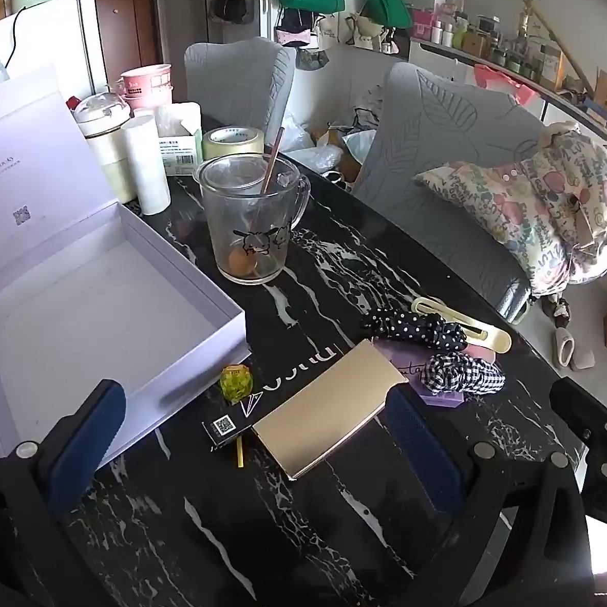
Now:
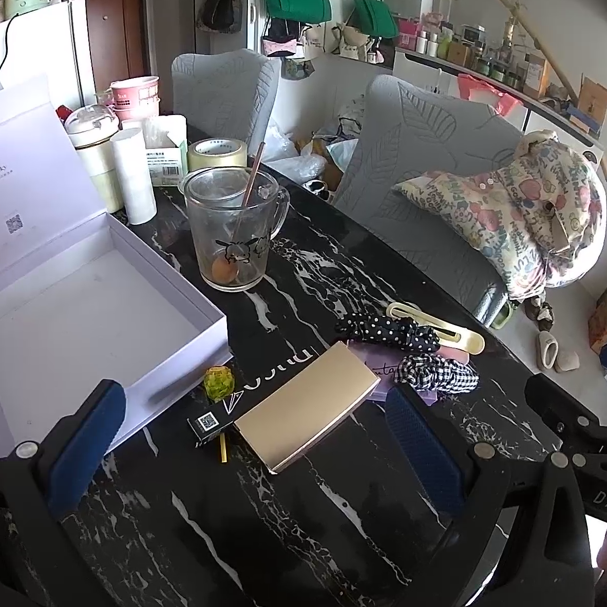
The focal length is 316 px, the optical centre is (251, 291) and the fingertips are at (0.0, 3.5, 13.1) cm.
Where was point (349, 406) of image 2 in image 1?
[375, 409]
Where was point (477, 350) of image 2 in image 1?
[503, 349]
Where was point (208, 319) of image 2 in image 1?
[225, 314]
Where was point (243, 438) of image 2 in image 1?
[261, 442]
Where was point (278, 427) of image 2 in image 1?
[298, 431]
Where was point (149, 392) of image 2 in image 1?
[162, 391]
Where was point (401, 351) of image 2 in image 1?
[428, 349]
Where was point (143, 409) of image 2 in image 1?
[155, 410]
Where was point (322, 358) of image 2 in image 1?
[346, 357]
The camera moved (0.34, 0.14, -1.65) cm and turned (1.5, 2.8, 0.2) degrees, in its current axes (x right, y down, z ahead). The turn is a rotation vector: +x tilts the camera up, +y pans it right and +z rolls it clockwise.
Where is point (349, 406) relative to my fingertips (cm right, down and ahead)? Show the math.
Same point in image 1: (375, 409)
Lens distortion: too large to triangulate
Depth ≈ 20.0 cm
Right of the camera ≈ 6.7 cm
Down from the camera ≈ 8.0 cm
From the fingertips = (right, down, depth) - fingertips = (6.7, 8.0, 20.0) - (0.0, 3.5, 13.1) = (6.7, 4.5, 6.9) cm
Between the fingers? no
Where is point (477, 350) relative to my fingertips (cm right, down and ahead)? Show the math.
Same point in image 1: (503, 349)
Lens distortion: too large to triangulate
Depth ≈ 25.8 cm
Right of the camera ≈ 23.0 cm
Down from the camera ≈ 6.0 cm
From the fingertips = (right, down, depth) - fingertips = (23.0, 6.0, 25.8) - (0.0, 3.5, 13.1) = (23.0, 2.5, 12.7) cm
Between the fingers? no
